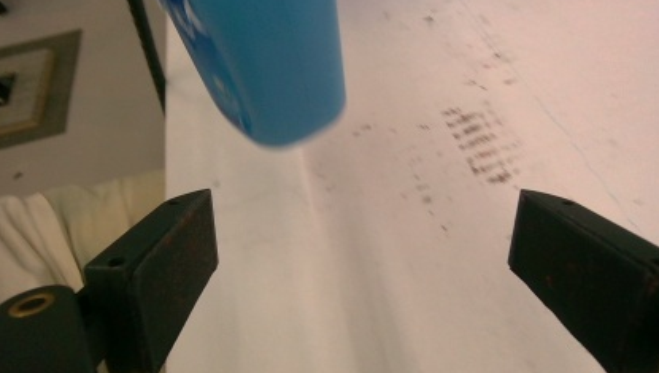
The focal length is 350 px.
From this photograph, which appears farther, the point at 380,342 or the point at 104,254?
the point at 380,342

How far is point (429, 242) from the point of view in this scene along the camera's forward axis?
0.733 feet

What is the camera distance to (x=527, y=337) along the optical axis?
191 mm

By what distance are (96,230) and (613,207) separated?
469 mm

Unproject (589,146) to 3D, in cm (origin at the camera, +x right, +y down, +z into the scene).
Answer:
(18.7, -2.8, 24.6)

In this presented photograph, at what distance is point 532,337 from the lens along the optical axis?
0.19 m

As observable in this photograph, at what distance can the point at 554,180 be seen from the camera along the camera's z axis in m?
0.24

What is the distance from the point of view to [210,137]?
0.28m

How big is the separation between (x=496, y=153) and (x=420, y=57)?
113 mm

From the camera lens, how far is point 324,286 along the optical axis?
0.22 m

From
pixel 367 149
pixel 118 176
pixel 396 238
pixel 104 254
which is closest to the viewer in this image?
pixel 104 254

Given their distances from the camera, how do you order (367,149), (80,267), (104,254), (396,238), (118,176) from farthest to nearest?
1. (118,176)
2. (80,267)
3. (367,149)
4. (396,238)
5. (104,254)

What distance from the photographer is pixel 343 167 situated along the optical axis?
25.7 centimetres

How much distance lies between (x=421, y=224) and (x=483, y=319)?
0.07m

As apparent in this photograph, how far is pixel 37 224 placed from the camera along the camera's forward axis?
36.3 centimetres

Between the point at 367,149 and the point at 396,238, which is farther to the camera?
the point at 367,149

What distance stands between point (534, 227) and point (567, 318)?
0.87 inches

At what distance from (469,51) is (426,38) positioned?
0.132ft

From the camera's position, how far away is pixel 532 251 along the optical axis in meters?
0.09

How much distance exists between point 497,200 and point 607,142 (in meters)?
0.10

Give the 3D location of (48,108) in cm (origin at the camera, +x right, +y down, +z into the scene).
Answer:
(-104.3, -28.9, 127.1)

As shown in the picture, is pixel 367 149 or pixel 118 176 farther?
pixel 118 176

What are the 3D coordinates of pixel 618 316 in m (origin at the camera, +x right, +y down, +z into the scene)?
(0.056, 0.025, 0.066)
